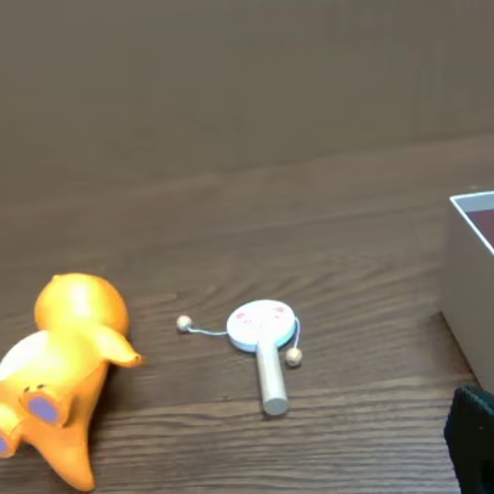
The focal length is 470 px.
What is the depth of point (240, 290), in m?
0.391
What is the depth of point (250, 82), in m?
0.550
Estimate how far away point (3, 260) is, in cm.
51.1
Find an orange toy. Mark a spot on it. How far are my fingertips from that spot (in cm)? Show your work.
Where the fingertips would meet: at (220, 401), depth ~ 9.5 cm
Orange toy: at (52, 371), depth ~ 24.7 cm
Ahead = object depth - fingertip depth = 24.7 - 9.5 = 15.2 cm
Right of the fingertips ~ -9.1 cm
Down from the fingertips ~ 3.8 cm
Distance = sqrt(ahead**2 + right**2 + down**2) = sqrt(15.2**2 + (-9.1)**2 + 3.8**2) = 18.1 cm
